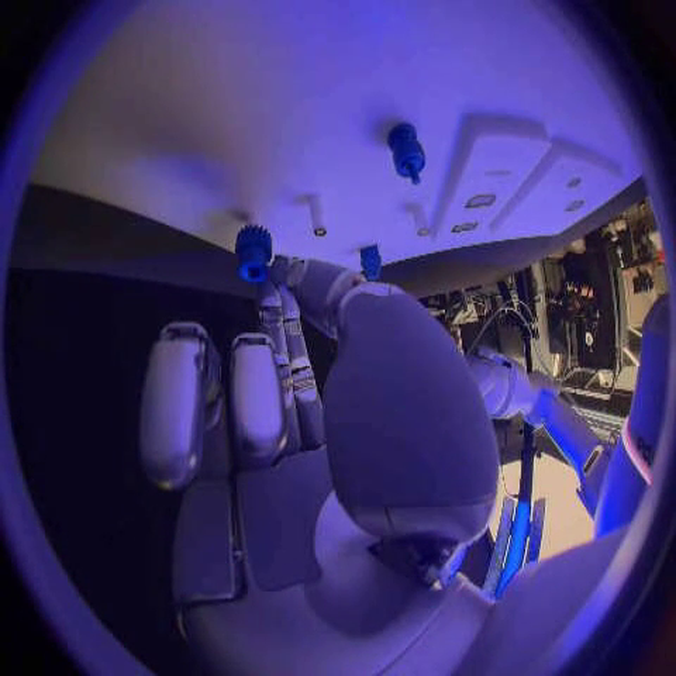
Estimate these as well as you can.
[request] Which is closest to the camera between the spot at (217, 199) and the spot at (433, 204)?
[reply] The spot at (217, 199).
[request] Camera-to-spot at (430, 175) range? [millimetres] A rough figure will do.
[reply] About 86 millimetres.
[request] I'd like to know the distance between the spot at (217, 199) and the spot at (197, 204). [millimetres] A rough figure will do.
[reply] About 12 millimetres.
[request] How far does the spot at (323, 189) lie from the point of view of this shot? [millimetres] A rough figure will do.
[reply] About 93 millimetres.
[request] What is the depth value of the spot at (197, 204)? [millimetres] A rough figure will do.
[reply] About 76 millimetres.
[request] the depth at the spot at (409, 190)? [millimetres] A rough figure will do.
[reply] About 101 millimetres.
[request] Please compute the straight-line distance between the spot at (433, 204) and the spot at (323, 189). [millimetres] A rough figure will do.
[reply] About 82 millimetres.
